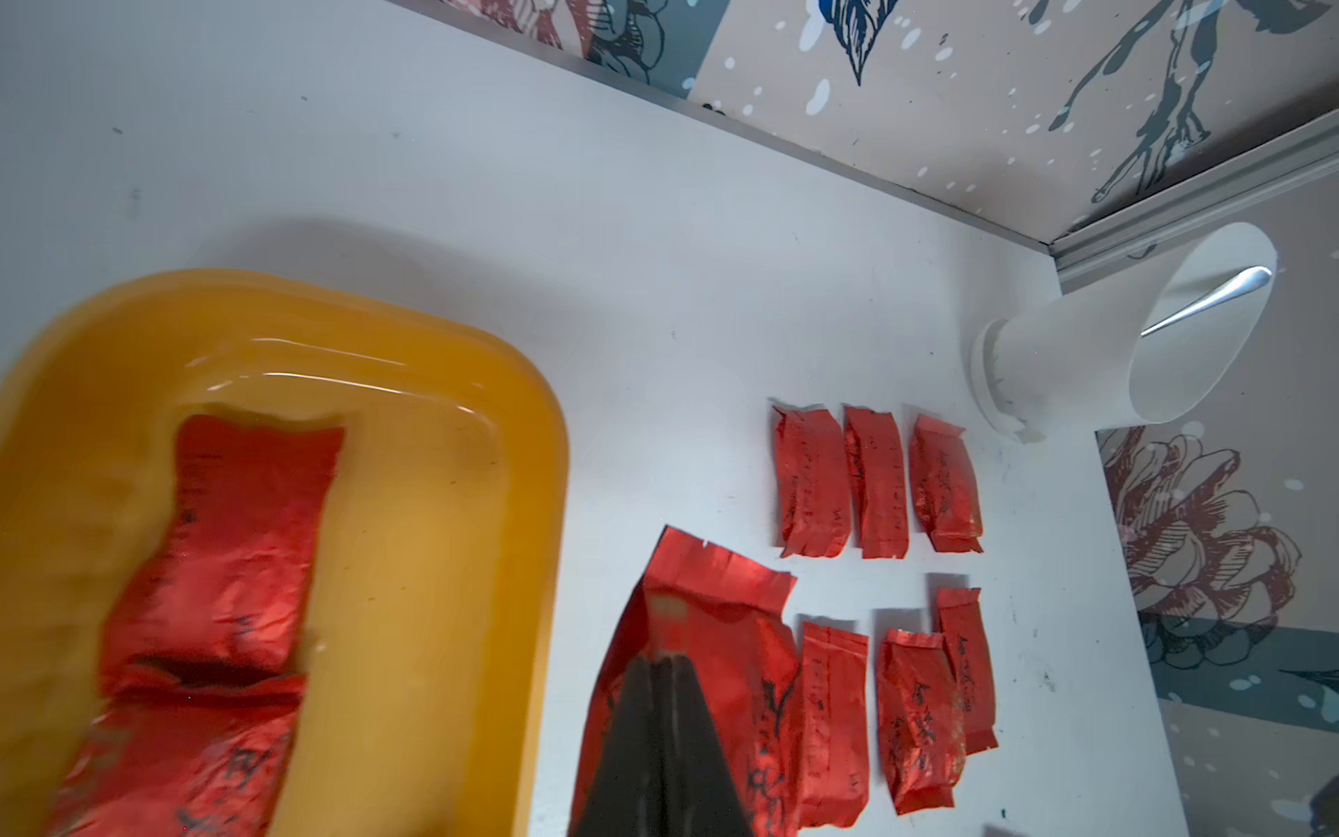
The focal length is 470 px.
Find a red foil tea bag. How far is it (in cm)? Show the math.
Position in the image: (923, 751)
Edges: (878, 723), (963, 718)
Span in the image = sqrt((963 - 878)**2 + (723 - 718)**2) = 85 px
Physical span ~ 5.8 cm
Distance from the camera = focal length * physical span / span in the image = 470 * 5.8 / 85 = 32.1 cm
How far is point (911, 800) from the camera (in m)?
0.297
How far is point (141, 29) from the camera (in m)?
0.219
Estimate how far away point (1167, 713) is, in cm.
53.3
